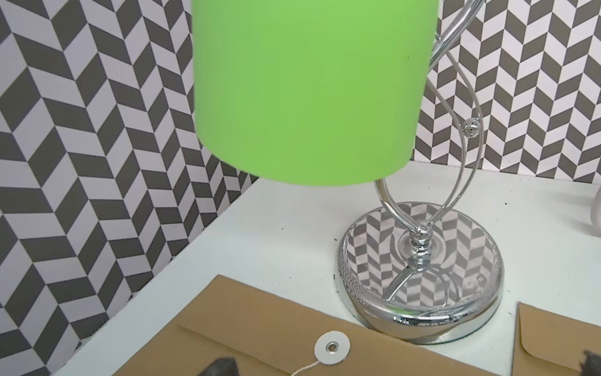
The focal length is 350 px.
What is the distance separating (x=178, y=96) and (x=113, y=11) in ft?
0.347

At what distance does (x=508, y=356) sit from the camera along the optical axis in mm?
228

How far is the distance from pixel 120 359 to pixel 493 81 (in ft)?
1.517

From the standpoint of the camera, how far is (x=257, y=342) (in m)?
0.275

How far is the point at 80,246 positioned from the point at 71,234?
0.015 m

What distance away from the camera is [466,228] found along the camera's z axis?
0.319 meters

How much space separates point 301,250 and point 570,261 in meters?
0.268

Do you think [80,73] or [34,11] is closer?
[34,11]

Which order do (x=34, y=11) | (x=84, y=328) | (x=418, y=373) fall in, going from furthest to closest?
1. (x=84, y=328)
2. (x=34, y=11)
3. (x=418, y=373)

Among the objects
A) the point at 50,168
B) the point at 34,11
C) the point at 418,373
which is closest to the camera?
the point at 418,373

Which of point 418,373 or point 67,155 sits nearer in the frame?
point 418,373

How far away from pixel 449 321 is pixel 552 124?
1.026 ft

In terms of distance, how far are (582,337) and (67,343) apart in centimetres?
44.4

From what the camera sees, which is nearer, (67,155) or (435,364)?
(435,364)

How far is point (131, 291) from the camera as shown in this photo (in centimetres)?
44.2

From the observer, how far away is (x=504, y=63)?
1.260 ft

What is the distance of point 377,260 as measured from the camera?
306mm

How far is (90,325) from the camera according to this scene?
1.332 ft

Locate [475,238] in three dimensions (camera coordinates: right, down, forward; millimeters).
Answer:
(170, 47, 307)

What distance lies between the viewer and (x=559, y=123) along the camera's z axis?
381mm

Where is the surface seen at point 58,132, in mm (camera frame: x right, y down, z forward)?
(-193, -45, 351)

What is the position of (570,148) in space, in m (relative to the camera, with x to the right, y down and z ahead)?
(0.360, -0.048, 0.388)

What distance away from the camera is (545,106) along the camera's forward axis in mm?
381
